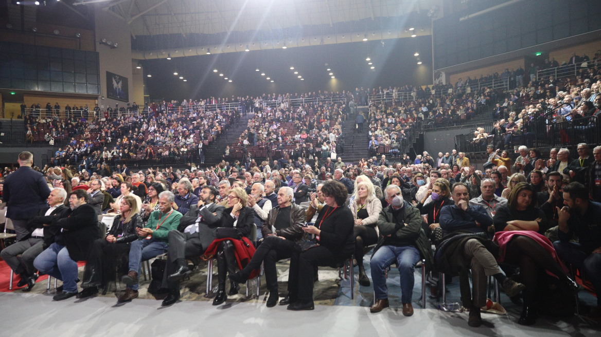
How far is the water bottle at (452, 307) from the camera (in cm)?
350.4
